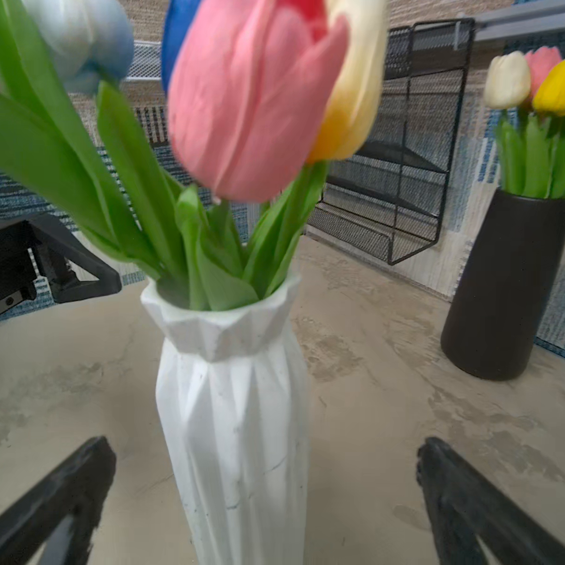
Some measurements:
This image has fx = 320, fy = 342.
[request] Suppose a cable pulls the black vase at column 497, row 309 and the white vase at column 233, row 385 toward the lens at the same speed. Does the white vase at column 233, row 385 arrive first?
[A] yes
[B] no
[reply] [A]
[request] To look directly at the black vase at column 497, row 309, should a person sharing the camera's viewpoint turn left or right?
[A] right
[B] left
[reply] [A]
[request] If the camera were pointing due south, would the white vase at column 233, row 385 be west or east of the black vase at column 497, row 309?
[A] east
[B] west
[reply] [A]
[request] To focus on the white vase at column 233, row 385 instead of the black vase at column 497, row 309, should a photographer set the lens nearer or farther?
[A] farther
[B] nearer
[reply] [B]
